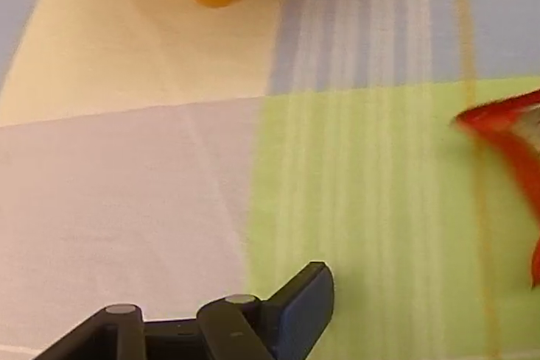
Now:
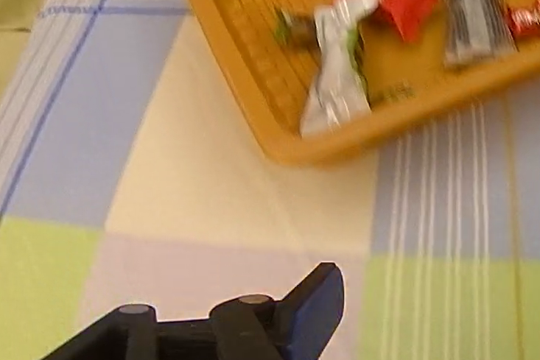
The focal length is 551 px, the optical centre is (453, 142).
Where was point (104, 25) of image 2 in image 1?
out of view
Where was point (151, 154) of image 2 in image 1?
[39, 36]
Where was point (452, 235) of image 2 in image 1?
[378, 56]
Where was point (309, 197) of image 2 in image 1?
[199, 40]
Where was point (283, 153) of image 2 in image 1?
out of view
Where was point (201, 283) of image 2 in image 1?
[75, 164]
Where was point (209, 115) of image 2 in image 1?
out of view
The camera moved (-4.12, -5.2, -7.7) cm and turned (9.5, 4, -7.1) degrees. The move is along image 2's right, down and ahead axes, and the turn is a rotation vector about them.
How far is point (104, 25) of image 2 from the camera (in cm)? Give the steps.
Same point in image 1: out of view, so can't triangulate
Depth by eye ~ 33.7 cm
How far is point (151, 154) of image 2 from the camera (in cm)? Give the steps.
Same point in image 1: (39, 36)
Lens distortion: too large to triangulate
Depth by eye ~ 28.5 cm
